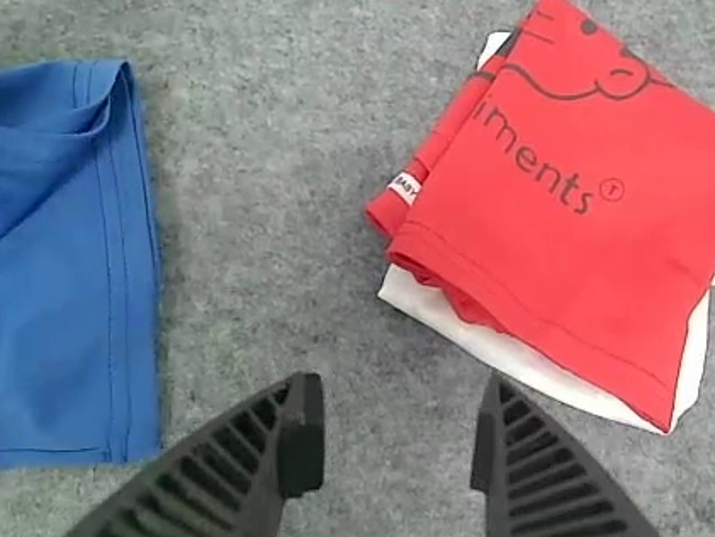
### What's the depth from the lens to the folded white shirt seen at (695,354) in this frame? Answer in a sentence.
The range from the camera to the folded white shirt seen at (695,354) is 0.372 m.

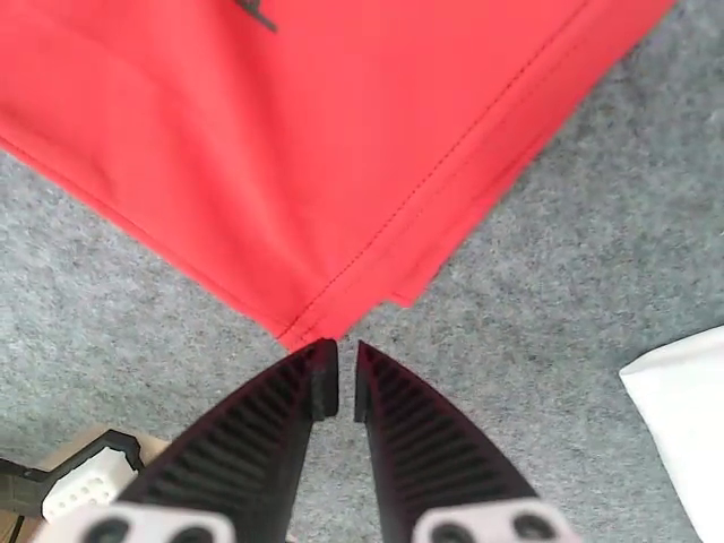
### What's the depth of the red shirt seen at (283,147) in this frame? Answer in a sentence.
The range from the camera to the red shirt seen at (283,147) is 0.173 m.

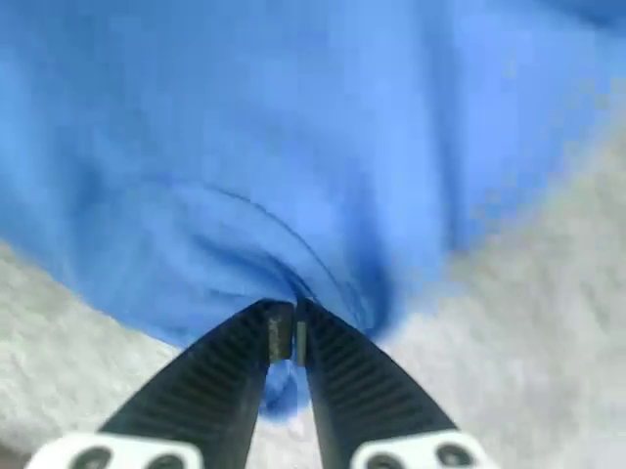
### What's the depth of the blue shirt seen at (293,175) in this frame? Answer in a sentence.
The range from the camera to the blue shirt seen at (293,175) is 0.128 m.

